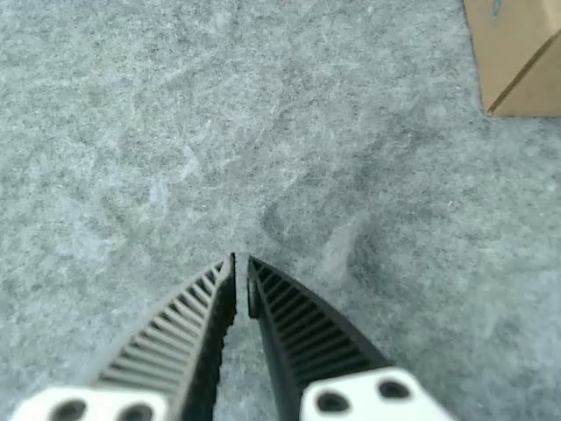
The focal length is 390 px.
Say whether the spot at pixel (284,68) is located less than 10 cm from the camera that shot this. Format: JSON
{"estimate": false}
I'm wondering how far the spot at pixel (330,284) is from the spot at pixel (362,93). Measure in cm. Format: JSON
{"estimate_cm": 8.8}
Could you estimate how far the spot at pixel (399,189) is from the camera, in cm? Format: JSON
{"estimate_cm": 16.2}
